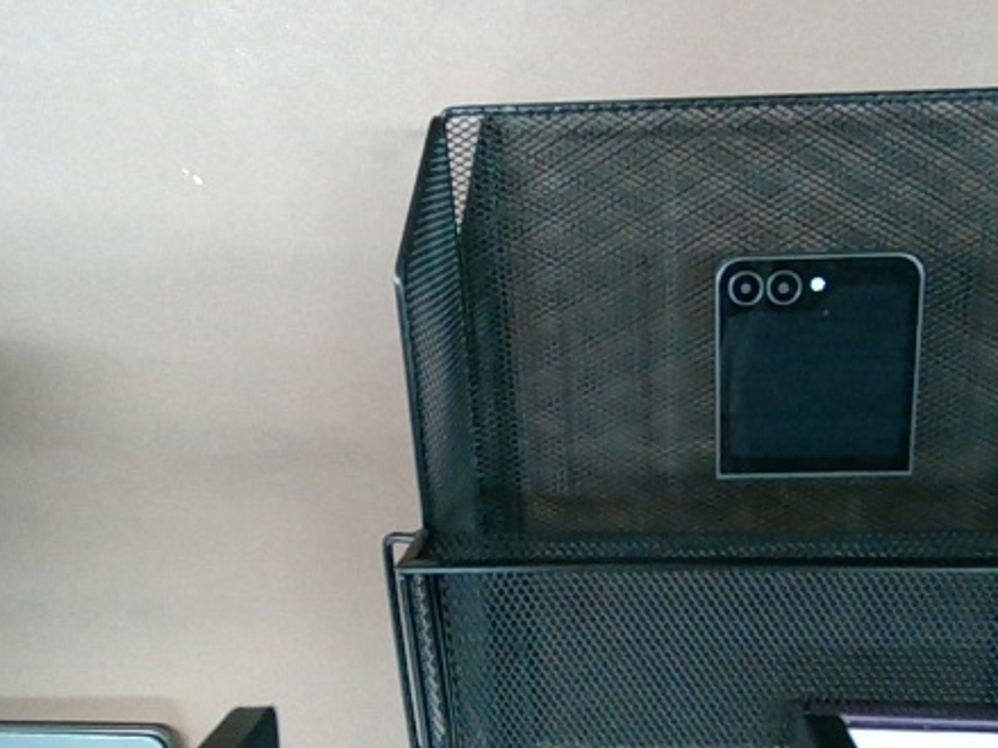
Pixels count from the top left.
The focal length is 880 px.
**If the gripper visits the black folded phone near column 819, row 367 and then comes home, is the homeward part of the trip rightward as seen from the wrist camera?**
no

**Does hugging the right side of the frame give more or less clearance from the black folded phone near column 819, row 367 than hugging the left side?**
less

